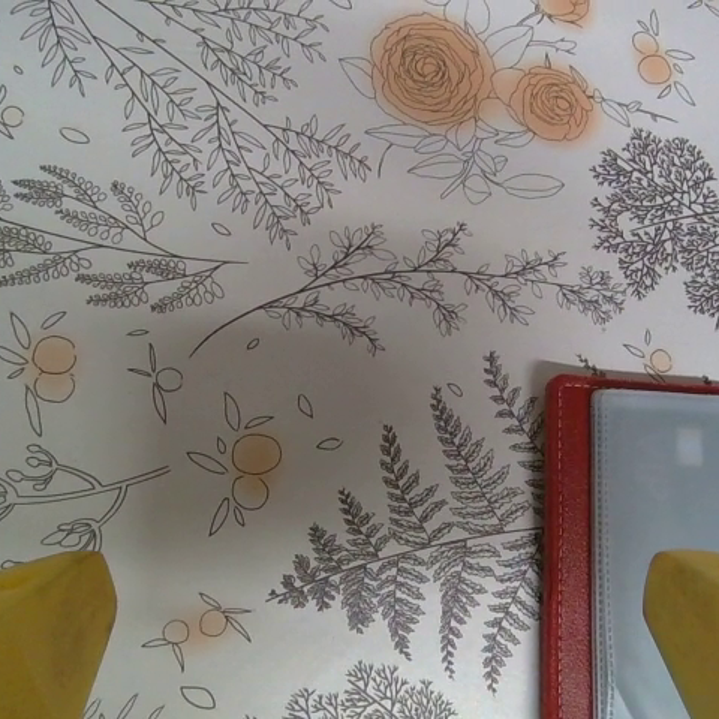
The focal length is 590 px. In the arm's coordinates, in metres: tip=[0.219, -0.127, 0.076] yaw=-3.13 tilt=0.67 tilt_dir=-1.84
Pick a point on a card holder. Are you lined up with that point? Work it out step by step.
Card holder: pixel (572, 541)
Spot straight below the gripper: (347, 532)
Gap right in the picture ≈ 0.062 m
Gap up in the picture ≈ -0.004 m
Picture right, in the arm's axes = (cos(yaw), sin(yaw)) = (cos(-3.13), sin(-3.13)) = (-1.000, -0.012)
Picture up, in the arm's axes = (-sin(yaw), cos(yaw)) = (0.012, -1.000)
Move = gap right × picture right + gap up × picture up = 0.062 × (-1.000, -0.012) + (-0.004) × (0.012, -1.000) = (-0.062, 0.003) m
New position = tip + move = (0.219, -0.127) + (-0.062, 0.003) = (0.157, -0.124) m
Length of the move = √((-0.062)² + 0.003²) = 0.062 m
Lined up (within 0.02 m)? 0.062 ≥ 0.02, so no
